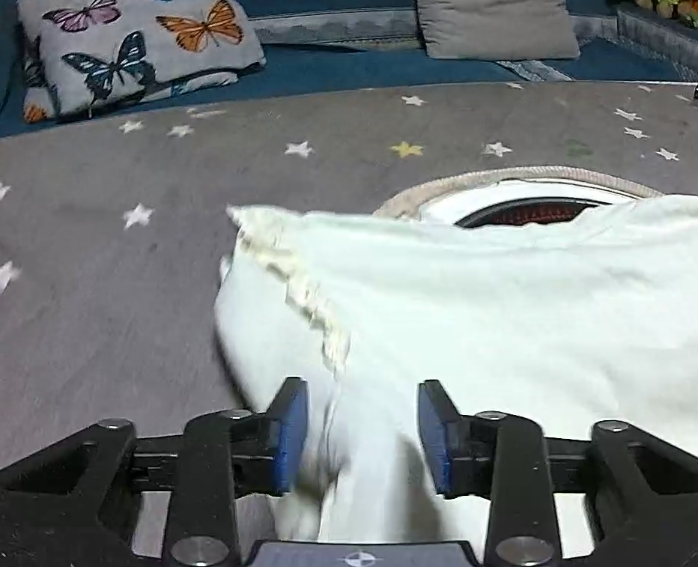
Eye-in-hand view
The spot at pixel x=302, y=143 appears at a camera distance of 0.439 meters.
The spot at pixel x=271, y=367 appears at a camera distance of 0.222 meters.
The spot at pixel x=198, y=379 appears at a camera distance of 0.250 meters.
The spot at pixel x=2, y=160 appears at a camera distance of 0.422 meters.
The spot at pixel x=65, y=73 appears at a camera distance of 1.225 meters.
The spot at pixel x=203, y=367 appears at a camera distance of 0.257 meters.
